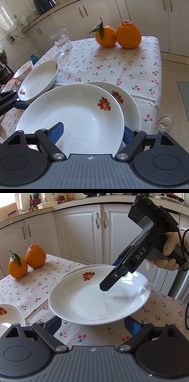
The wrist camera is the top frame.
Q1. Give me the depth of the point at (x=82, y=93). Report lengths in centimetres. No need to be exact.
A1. ~18 centimetres.

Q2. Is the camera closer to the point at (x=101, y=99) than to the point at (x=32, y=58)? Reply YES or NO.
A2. YES.

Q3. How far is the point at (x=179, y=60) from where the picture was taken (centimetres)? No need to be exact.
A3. ~84 centimetres.

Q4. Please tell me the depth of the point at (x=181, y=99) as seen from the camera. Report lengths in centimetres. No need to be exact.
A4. ~65 centimetres.

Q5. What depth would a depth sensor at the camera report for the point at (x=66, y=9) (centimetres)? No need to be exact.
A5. ~91 centimetres.

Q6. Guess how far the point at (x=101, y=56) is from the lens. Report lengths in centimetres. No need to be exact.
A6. ~32 centimetres.

